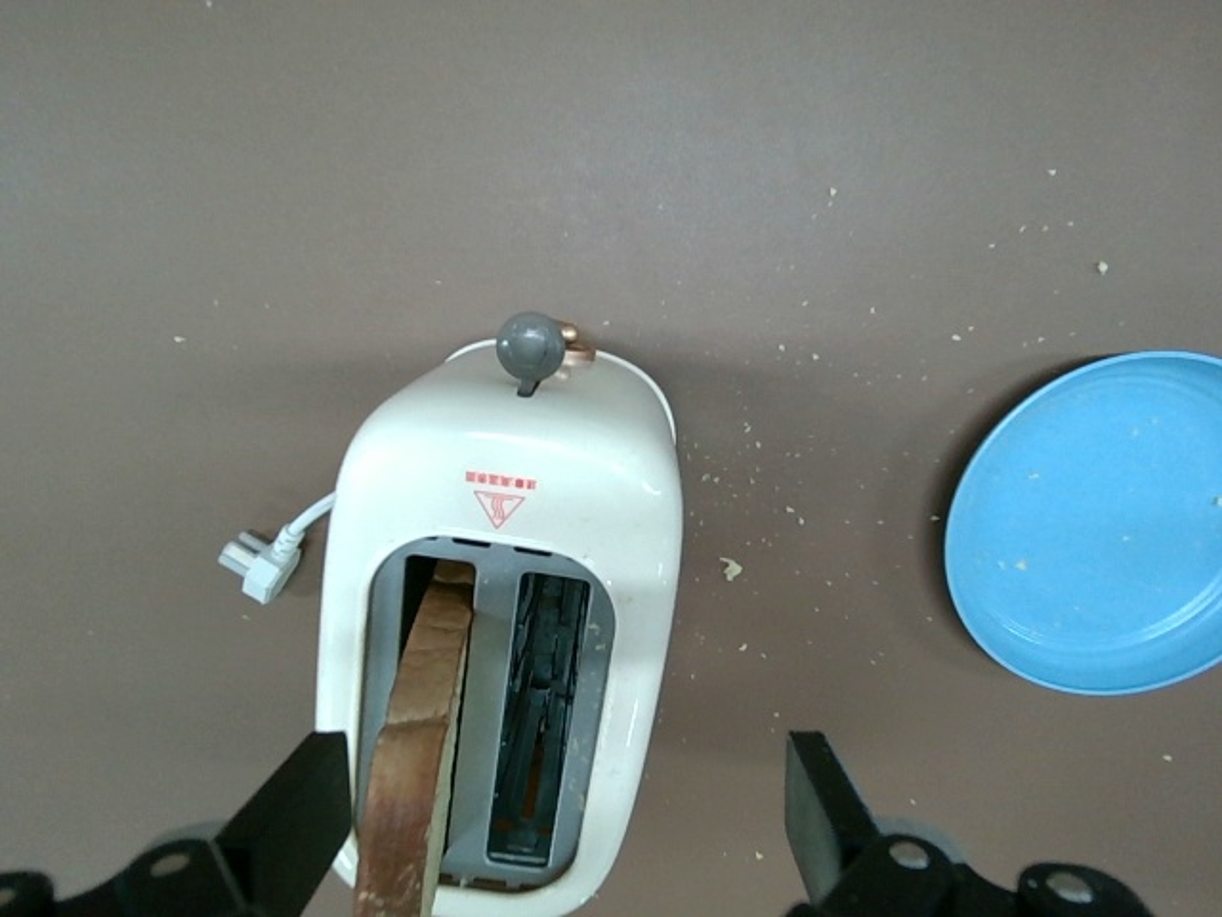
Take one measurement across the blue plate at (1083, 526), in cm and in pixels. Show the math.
True size: about 19.0 cm
Edges: (1083, 367), (1083, 692)
Apparent size = 692 - 367 = 325 px
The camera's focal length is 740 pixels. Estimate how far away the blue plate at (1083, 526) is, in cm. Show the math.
Depth = focal length * true size / apparent size = 740 * 19.0 / 325 = 43.3 cm
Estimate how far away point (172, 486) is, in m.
0.42
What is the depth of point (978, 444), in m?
0.41
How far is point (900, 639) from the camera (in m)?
0.44
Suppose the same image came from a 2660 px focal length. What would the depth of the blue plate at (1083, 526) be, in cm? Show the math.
Depth = focal length * true size / apparent size = 2660 * 19.0 / 325 = 155.5 cm
